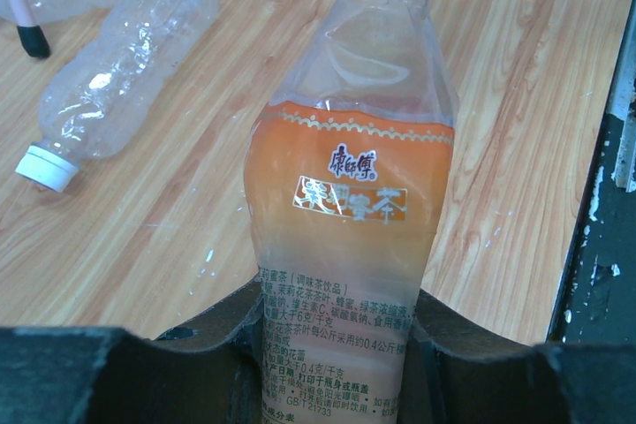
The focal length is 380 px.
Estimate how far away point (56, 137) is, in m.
0.257
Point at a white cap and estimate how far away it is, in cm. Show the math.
Location: (41, 167)
Edges: (40, 183), (54, 154)
Size in the image = sqrt((54 - 40)^2 + (183 - 154)^2) = 32 px
Physical size: about 2.1 cm
Distance = focal length * physical size / size in the image = 380 * 2.1 / 32 = 24.9 cm
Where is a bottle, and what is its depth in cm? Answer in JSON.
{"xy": [102, 92], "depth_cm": 26.3}
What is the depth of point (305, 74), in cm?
8.9
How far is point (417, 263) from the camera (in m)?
0.083
